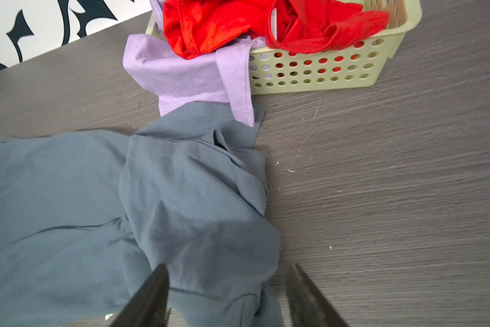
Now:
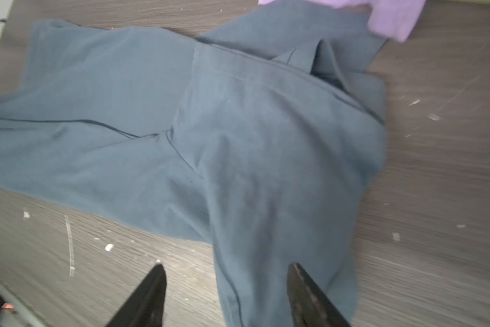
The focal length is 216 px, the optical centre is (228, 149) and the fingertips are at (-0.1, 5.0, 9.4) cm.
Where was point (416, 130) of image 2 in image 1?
[283, 183]
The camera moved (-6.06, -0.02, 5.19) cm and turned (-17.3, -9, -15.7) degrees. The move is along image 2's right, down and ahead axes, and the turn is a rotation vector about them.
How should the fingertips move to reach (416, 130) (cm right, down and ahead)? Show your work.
Same point in image 1: (283, 183)
Lens distortion: small
Without the rotation = (283, 183) rotated by (17.3, 9, 15.7) degrees = (317, 137)
Disparity in x = 317 - 416 = -99 px
Pixels from centre = 317 - 228 = 89 px
Depth = (focal length * move right - pixels from centre * move ahead) / disparity = (216 * (-6.06) - 89 * 5.19) / (-99) = (-1308.96 - 461.91) / (-99) = -1770.87 / (-99) = 17.9 cm
Right of the camera = (x - centre x) * depth / focal length = (416 - 228) * 17.9 / 216 = 15.6 cm
Down from the camera = (y - centre y) * depth / focal length = (130 - 149) * 17.9 / 216 = -1.6 cm
Offset = (right, down, depth) - fingertips = (15.6, -1.6, 17.9) - (-0.1, 5.0, 9.4) = (15.7, -6.6, 8.5) cm
Between the fingers? no
